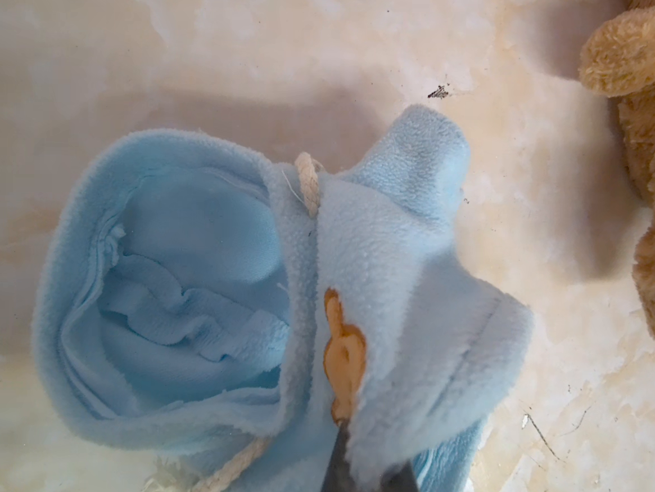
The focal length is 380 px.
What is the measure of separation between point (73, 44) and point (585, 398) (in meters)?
0.315

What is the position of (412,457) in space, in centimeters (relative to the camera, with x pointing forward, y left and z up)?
(7.3, -1.7, -3.8)

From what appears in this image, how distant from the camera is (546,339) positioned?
0.703ft

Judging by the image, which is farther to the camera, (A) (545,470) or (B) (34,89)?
(A) (545,470)

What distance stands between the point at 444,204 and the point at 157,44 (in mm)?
143

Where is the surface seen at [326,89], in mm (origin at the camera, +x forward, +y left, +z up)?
(188, -1, 74)

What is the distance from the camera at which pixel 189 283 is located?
0.155 meters

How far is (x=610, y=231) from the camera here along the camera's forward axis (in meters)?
0.231

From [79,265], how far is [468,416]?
129 millimetres

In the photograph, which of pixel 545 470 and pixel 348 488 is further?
pixel 545 470

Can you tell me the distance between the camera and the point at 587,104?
9.13 inches

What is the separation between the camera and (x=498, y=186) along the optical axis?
0.693 ft

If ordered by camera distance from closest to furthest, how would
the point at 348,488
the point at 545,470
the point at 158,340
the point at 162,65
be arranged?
the point at 348,488 → the point at 158,340 → the point at 162,65 → the point at 545,470

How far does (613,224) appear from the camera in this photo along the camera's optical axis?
232mm

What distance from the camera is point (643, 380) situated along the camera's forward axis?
0.232m

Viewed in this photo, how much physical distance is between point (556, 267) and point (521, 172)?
58 millimetres

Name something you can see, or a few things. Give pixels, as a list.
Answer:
- hoodie (227,279)

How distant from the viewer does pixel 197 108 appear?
174mm
